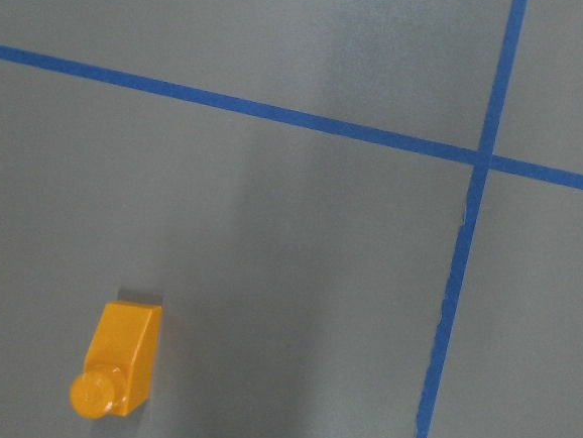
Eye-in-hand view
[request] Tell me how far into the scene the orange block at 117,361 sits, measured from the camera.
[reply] 28.6 cm
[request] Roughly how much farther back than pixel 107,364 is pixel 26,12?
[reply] 5.9 cm
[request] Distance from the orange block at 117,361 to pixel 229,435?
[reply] 9.2 cm
